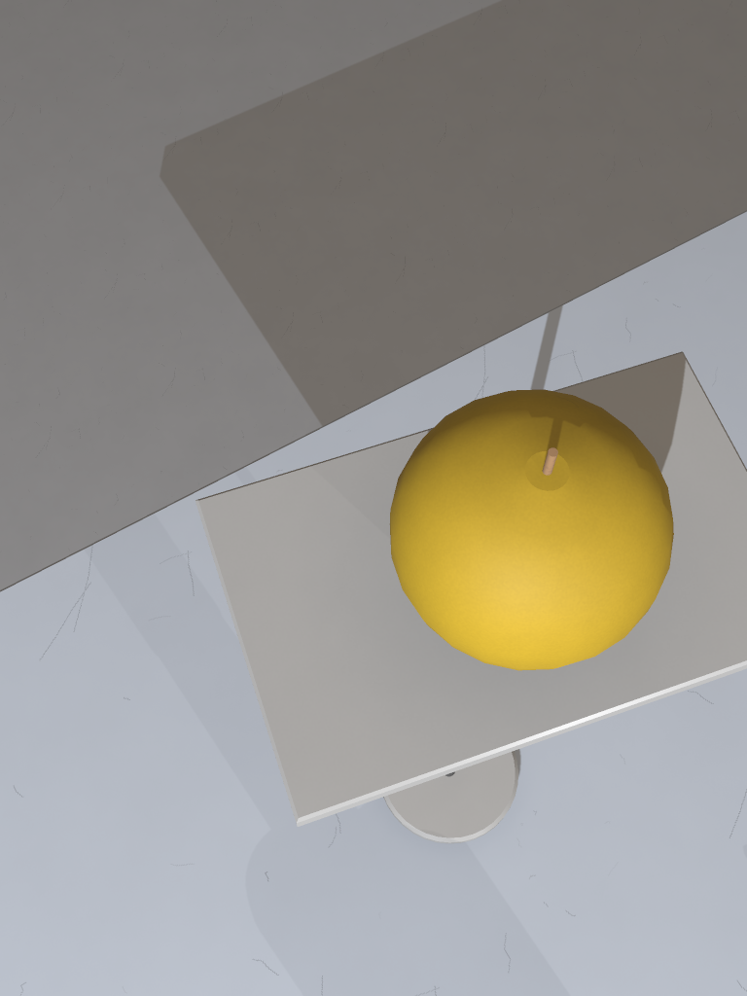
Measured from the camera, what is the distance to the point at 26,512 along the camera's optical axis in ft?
4.900

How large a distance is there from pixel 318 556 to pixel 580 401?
0.098 m

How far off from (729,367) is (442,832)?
34.7 centimetres

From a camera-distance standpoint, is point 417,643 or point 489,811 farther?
point 489,811

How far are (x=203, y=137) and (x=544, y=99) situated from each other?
52.3 cm

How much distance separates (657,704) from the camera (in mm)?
651

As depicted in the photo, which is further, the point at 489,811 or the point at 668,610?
the point at 489,811

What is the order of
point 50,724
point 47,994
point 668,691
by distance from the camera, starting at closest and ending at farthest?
point 668,691 < point 47,994 < point 50,724

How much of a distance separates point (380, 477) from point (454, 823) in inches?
11.75

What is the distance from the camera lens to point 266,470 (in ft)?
2.336

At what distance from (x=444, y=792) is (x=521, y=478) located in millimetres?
362

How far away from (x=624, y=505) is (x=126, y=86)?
5.560 feet

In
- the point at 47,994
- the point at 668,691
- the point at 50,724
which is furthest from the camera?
the point at 50,724

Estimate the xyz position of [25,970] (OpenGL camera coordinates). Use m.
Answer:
(-0.175, -0.238, -0.590)

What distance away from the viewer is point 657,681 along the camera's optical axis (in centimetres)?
34.9

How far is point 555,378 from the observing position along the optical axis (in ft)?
2.432

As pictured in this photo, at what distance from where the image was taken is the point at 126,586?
2.228 feet

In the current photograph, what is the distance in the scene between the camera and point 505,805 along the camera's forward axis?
618mm

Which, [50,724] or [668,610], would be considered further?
[50,724]

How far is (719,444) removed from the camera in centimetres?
38.4

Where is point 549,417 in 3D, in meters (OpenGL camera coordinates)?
(0.046, 0.021, -0.307)

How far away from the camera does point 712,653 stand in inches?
13.90

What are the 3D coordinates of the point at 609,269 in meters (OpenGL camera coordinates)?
(0.334, 0.323, -1.661)
